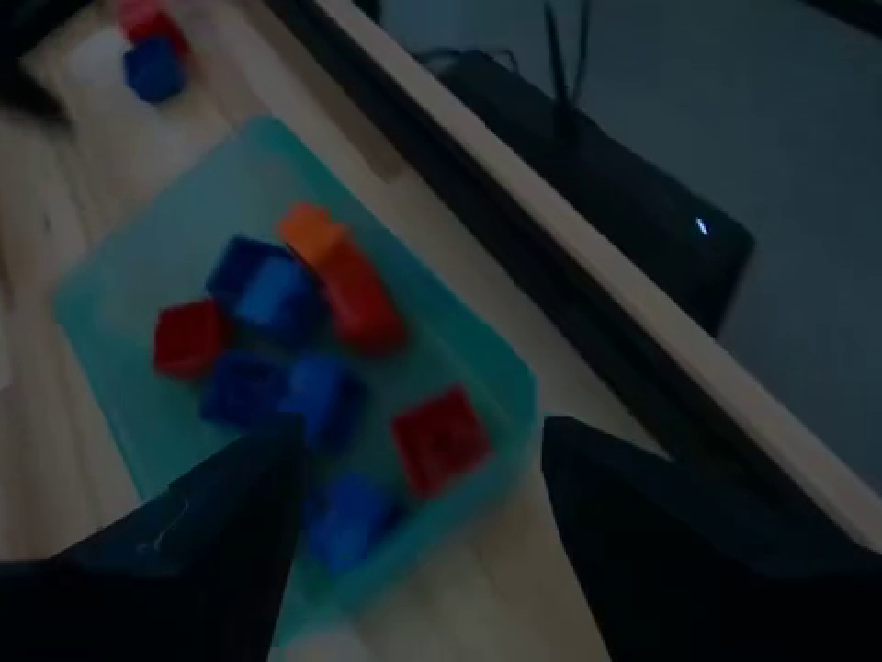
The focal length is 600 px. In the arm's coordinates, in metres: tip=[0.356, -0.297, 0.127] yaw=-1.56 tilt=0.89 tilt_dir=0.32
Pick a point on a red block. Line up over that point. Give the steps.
Red block: pixel (438, 434)
Going straight down, the gripper lands at: (525, 539)
Error right in the picture ≈ -0.025 m
Error up in the picture ≈ 0.034 m
Picture right, in the arm's axes = (cos(yaw), sin(yaw)) = (cos(-1.56), sin(-1.56)) = (0.011, -1.000)
Picture up, in the arm's axes = (-sin(yaw), cos(yaw)) = (1.000, 0.011)
Move = error right * picture right + error up * picture up = -0.025 * (0.011, -1.000) + 0.034 * (1.000, 0.011) = (0.034, 0.025) m
Goal = tip + move = (0.356, -0.297) + (0.034, 0.025) = (0.390, -0.272) m
Length of the move = sqrt(0.034^2 + 0.025^2) = 0.042 m
Already lined up (within 0.02 m)? 0.042 >= 0.02, so no
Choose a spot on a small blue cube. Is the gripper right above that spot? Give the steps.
Small blue cube: pixel (327, 392)
Going straight down, the gripper lands at: (525, 539)
Error right in the picture ≈ -0.064 m
Error up in the picture ≈ 0.052 m
Picture right, in the arm's axes = (cos(yaw), sin(yaw)) = (cos(-1.56), sin(-1.56)) = (0.011, -1.000)
Picture up, in the arm's axes = (-sin(yaw), cos(yaw)) = (1.000, 0.011)
Move = error right * picture right + error up * picture up = -0.064 * (0.011, -1.000) + 0.052 * (1.000, 0.011) = (0.051, 0.065) m
Goal = tip + move = (0.356, -0.297) + (0.051, 0.065) = (0.407, -0.232) m
Length of the move = sqrt(0.051^2 + 0.065^2) = 0.083 m
Lined up (within 0.02 m)? 0.083 >= 0.02, so no
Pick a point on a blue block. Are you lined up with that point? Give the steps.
Blue block: pixel (153, 65)
Going straight down, the gripper lands at: (525, 539)
Error right in the picture ≈ -0.200 m
Error up in the picture ≈ 0.298 m
Picture right, in the arm's axes = (cos(yaw), sin(yaw)) = (cos(-1.56), sin(-1.56)) = (0.011, -1.000)
Picture up, in the arm's axes = (-sin(yaw), cos(yaw)) = (1.000, 0.011)
Move = error right * picture right + error up * picture up = -0.200 * (0.011, -1.000) + 0.298 * (1.000, 0.011) = (0.296, 0.203) m
Goal = tip + move = (0.356, -0.297) + (0.296, 0.203) = (0.652, -0.094) m
Length of the move = sqrt(0.296^2 + 0.203^2) = 0.359 m
Lined up (within 0.02 m)? 0.359 >= 0.02, so no
